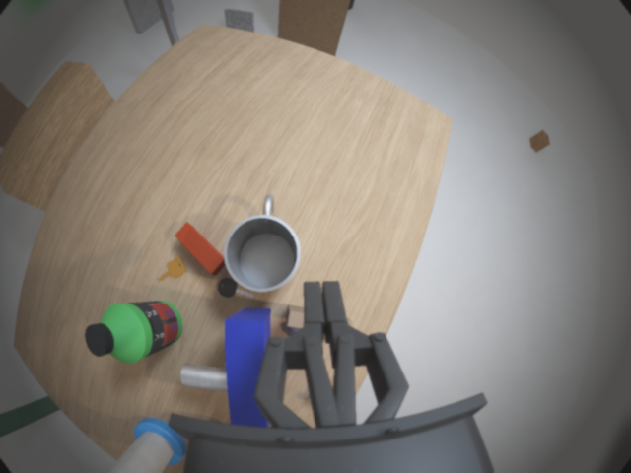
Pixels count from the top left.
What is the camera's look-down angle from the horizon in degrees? about 76°
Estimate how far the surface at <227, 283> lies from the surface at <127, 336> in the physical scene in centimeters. about 15 cm
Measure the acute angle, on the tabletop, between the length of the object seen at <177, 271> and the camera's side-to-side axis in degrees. about 33°
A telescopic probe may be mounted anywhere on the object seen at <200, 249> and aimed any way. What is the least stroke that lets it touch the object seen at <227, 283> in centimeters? about 1 cm
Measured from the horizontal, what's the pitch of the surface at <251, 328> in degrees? about 0°
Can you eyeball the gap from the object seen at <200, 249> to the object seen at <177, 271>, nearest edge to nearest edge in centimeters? about 2 cm
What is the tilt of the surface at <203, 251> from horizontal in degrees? about 0°
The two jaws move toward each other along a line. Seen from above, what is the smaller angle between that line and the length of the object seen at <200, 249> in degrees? about 41°
